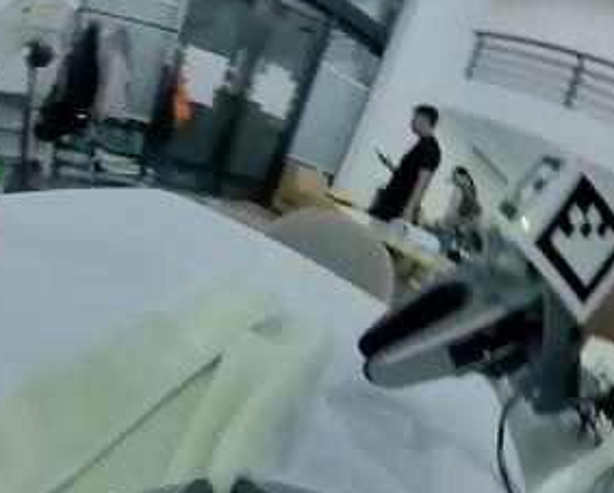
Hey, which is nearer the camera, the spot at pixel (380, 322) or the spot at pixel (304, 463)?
the spot at pixel (304, 463)
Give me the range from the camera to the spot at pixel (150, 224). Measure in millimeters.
393 millimeters
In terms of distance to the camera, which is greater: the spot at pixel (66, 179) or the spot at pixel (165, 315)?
the spot at pixel (66, 179)
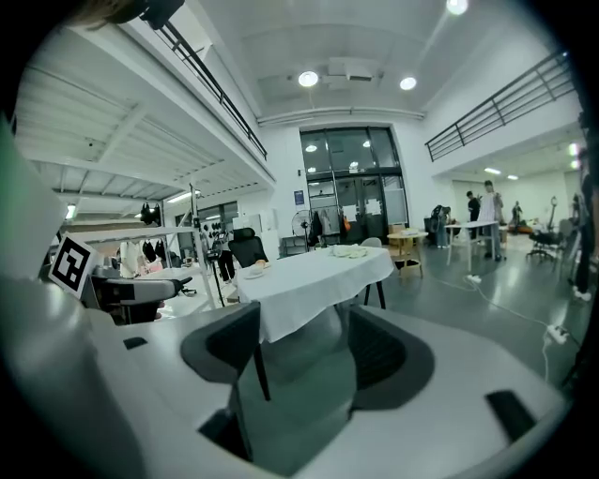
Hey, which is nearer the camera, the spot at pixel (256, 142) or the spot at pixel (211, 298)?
the spot at pixel (211, 298)
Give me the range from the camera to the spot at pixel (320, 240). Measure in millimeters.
4348 millimeters
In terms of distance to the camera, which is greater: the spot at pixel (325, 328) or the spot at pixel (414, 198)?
the spot at pixel (414, 198)
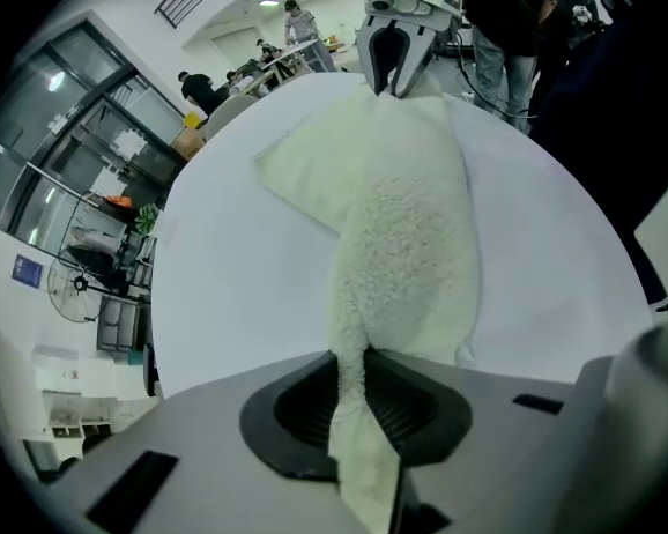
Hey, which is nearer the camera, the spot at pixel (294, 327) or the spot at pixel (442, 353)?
the spot at pixel (442, 353)
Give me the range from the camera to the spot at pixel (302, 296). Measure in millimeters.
155 millimeters
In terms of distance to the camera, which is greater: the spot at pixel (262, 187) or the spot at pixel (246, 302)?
the spot at pixel (262, 187)
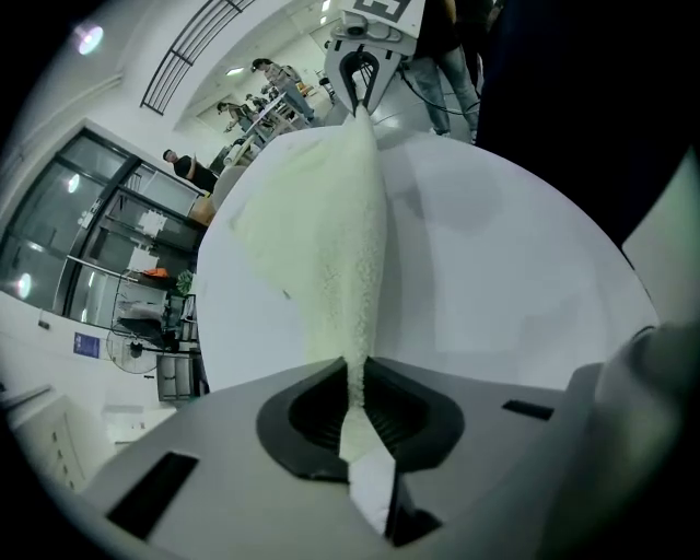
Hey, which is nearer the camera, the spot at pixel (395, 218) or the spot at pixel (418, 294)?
the spot at pixel (418, 294)
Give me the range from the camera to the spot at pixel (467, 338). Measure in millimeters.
116 millimeters
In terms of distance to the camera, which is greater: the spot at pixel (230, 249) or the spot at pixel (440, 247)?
the spot at pixel (230, 249)
